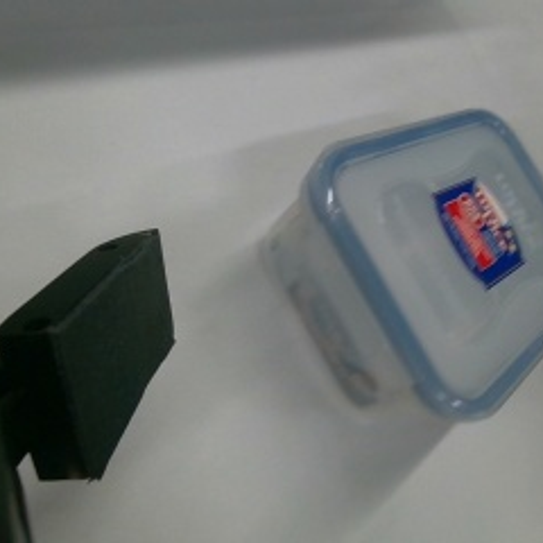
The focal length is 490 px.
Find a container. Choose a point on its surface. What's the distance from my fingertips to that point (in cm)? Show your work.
Where the fingertips would meet: pixel (349, 250), depth ≈ 10.8 cm
Container: pixel (415, 227), depth ≈ 15.3 cm
Ahead = object depth - fingertip depth = 15.3 - 10.8 = 4.5 cm
Right of the fingertips ≈ 2.2 cm
Down from the fingertips ≈ -0.9 cm
Straight-line distance = √(ahead² + right² + down²) = √(4.5² + 2.2² + (-0.9)²) = 5.1 cm
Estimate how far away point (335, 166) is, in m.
0.144
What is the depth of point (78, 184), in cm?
15.1
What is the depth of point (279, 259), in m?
0.172
